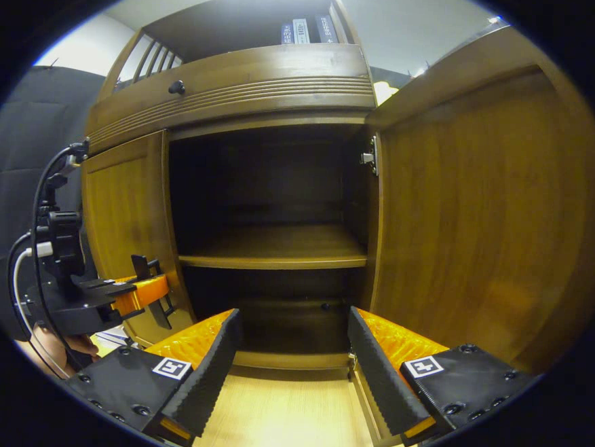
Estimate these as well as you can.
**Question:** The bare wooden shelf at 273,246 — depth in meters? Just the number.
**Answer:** 0.377

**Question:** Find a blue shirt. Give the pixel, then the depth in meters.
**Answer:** not in this picture

